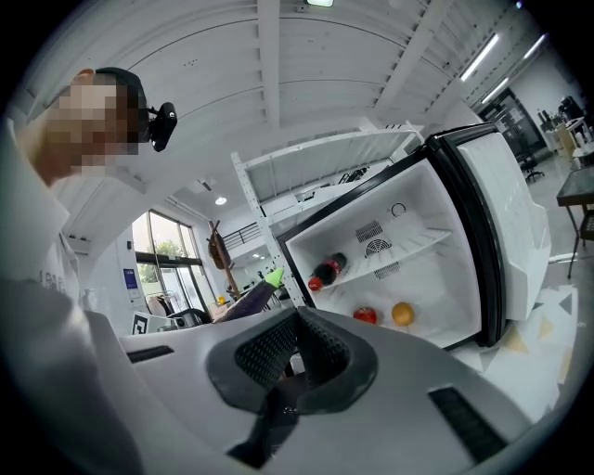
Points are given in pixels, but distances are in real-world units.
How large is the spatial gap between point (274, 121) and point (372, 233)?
171.1cm

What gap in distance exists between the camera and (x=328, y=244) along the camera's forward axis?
509 millimetres

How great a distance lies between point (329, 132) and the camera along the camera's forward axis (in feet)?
5.795

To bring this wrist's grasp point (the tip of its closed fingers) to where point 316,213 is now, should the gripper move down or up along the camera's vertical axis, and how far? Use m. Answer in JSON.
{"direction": "up", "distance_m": 0.110}

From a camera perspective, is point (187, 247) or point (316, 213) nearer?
point (316, 213)

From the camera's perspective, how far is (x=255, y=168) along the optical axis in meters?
0.857

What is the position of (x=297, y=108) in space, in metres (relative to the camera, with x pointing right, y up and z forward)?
(-0.004, 1.685, 1.425)

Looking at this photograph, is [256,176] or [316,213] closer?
[316,213]

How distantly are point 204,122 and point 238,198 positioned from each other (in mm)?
4901

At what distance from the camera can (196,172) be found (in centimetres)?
141.0

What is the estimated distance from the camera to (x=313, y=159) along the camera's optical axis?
1.056m

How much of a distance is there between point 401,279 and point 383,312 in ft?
0.456

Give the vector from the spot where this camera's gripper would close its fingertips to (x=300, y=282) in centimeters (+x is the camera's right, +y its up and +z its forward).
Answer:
(1.4, -6.5, 25.7)

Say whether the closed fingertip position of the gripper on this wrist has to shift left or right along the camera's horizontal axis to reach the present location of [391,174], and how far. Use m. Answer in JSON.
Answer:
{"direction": "right", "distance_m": 0.190}

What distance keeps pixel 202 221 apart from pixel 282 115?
19.578 ft

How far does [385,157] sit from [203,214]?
6.534 meters

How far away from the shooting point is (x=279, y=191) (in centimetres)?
135.4

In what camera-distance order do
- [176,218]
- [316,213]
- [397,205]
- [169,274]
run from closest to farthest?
[316,213] < [397,205] < [169,274] < [176,218]

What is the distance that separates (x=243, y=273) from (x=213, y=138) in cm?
545.6

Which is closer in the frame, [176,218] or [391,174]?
[391,174]

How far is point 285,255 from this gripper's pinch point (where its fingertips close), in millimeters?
273

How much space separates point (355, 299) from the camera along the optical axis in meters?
0.483

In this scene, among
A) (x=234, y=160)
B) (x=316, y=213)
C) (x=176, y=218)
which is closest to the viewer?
(x=316, y=213)

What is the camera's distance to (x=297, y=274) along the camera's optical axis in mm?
365

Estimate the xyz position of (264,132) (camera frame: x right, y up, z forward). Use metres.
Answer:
(-0.424, 1.339, 1.494)

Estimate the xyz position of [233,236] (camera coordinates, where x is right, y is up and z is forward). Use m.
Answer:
(-2.981, 0.107, 6.165)

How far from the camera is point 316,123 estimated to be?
1.540 metres
